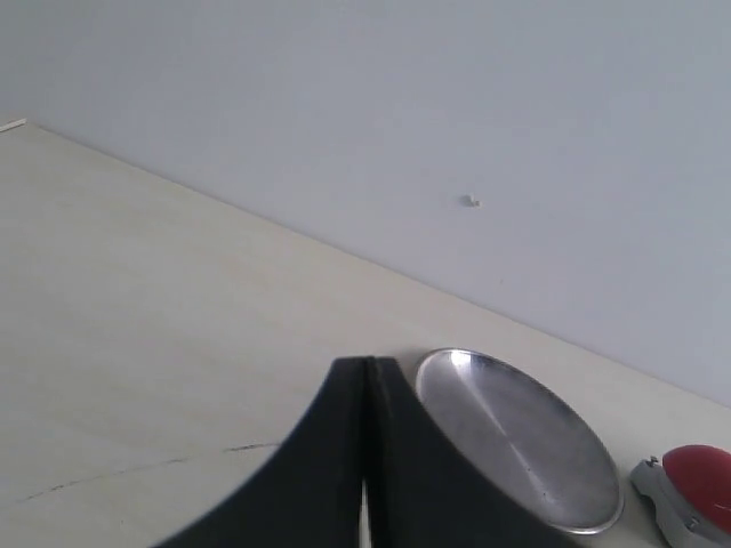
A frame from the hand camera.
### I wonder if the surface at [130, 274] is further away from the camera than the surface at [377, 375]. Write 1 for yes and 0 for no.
1

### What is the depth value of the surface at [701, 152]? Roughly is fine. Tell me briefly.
Approximately 25 in.

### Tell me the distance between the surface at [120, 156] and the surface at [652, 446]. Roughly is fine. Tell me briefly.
Approximately 27 in.

